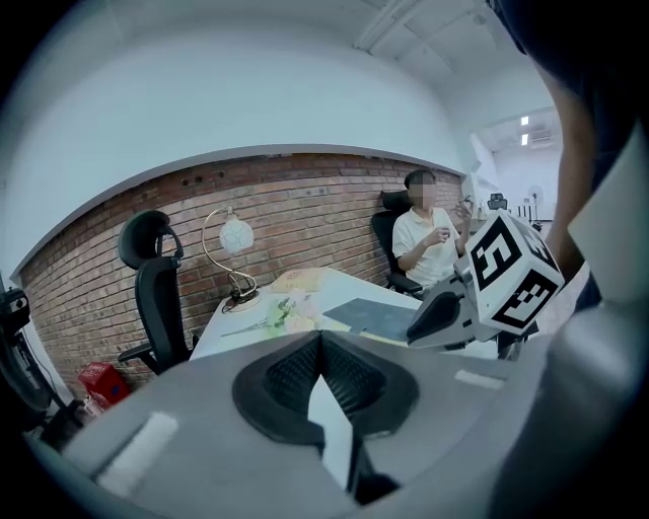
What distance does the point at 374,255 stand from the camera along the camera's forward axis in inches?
42.42

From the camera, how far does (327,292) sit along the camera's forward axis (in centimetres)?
55.2

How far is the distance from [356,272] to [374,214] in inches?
17.38

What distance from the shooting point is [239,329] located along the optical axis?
1.311ft

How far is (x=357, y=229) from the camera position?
39.34 inches

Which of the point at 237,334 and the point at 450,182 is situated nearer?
the point at 237,334

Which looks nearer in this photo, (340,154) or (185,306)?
(185,306)

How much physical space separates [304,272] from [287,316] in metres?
0.378

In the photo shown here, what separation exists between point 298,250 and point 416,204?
2.661ft

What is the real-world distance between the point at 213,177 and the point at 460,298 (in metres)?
0.984

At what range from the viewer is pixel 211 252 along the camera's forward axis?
669 mm

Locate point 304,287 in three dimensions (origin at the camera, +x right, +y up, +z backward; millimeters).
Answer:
(-62, -115, -584)

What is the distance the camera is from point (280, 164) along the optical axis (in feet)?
2.509

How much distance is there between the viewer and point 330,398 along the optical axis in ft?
0.576

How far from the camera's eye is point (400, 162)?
45.28 inches

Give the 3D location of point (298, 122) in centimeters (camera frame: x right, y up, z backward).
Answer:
(-11.6, 71.8, -64.6)

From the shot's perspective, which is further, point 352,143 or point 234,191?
point 352,143

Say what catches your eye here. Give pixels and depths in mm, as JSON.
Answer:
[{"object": "brick wall", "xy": [305, 193], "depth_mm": 839}]
